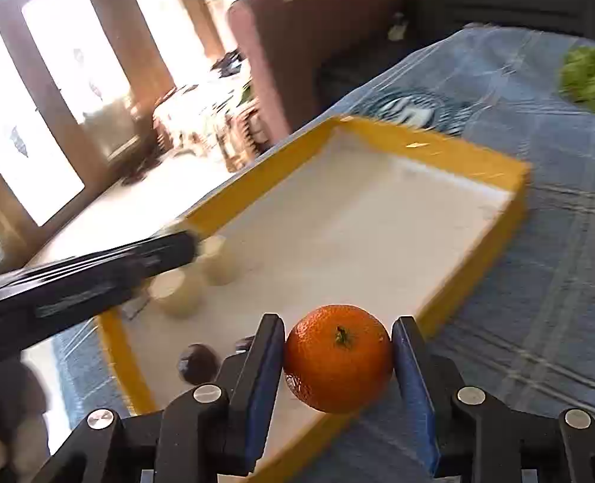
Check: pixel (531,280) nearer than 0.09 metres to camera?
no

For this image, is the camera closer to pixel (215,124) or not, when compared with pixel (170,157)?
yes

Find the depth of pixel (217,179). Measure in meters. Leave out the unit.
2.13

